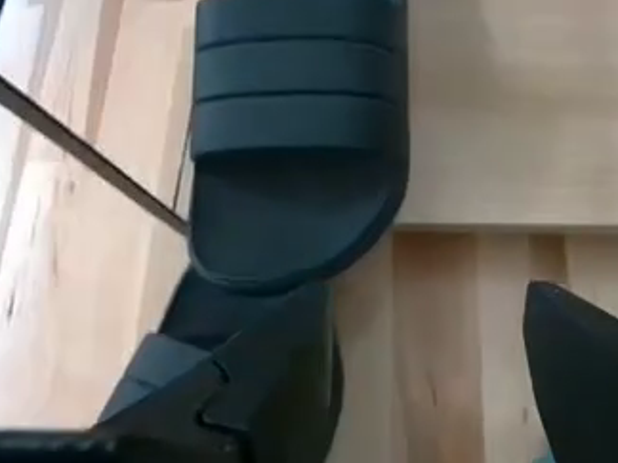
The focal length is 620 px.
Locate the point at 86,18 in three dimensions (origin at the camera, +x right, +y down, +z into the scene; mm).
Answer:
(-147, -143, 425)

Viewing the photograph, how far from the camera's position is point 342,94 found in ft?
0.808

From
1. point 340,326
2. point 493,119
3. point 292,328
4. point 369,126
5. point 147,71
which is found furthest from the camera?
point 147,71

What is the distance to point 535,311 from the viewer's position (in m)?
0.098

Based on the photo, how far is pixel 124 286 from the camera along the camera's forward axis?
14.07 inches

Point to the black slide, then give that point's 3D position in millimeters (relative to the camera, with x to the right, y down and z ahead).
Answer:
(294,143), at (-5, -35, 245)

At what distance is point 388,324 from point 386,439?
0.180 feet

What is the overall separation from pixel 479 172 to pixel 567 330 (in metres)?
0.205

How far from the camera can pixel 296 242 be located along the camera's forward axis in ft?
0.824

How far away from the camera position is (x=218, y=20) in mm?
263

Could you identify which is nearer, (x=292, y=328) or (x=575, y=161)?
(x=292, y=328)

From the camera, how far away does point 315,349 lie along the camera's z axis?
84 millimetres

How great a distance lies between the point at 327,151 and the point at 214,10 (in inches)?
3.16

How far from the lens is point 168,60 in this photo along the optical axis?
1.308ft

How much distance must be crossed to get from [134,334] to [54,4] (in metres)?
0.241

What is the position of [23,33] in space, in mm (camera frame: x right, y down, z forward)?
(-189, -133, 432)

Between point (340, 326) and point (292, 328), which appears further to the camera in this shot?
point (340, 326)

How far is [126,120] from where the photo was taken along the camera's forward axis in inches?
15.42
